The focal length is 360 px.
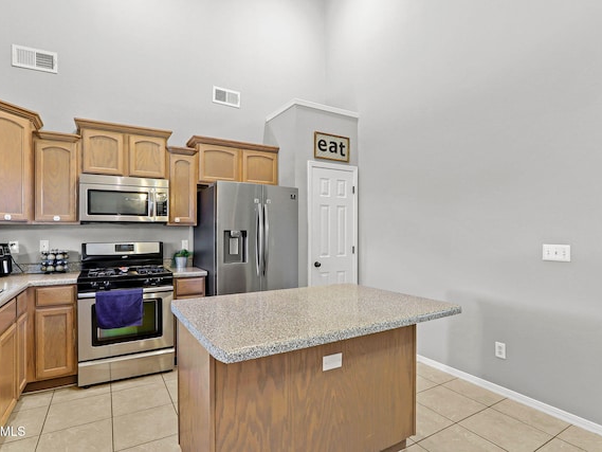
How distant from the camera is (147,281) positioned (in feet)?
10.5

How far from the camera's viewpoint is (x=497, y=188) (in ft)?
9.76

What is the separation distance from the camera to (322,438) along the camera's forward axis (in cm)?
169

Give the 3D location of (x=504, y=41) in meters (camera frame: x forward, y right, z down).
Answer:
(2.95, 1.64, -1.49)

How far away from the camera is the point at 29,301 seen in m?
2.75

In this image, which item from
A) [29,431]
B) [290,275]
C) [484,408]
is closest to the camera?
[29,431]

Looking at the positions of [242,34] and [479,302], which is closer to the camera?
[479,302]

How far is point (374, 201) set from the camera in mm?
4169

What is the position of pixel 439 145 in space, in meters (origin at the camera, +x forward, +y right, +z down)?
(3.45, 1.31, -0.76)

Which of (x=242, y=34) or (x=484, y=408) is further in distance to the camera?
(x=242, y=34)

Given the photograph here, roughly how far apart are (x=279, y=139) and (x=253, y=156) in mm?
441

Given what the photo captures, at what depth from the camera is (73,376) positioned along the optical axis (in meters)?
2.99

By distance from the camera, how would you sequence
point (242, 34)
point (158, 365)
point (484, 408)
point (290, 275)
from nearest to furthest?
point (484, 408), point (158, 365), point (290, 275), point (242, 34)

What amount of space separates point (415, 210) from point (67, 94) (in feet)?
12.2

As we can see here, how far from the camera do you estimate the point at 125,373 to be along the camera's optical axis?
3.12 metres

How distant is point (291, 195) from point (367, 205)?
0.97 m

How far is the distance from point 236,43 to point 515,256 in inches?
156

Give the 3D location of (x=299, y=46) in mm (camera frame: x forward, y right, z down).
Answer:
(5017, -19, -2521)

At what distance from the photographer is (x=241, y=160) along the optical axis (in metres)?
4.04

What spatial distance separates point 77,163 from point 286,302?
2.55 m

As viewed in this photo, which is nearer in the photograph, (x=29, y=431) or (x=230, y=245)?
(x=29, y=431)

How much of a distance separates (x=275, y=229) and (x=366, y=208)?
3.88ft

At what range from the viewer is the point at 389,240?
156 inches
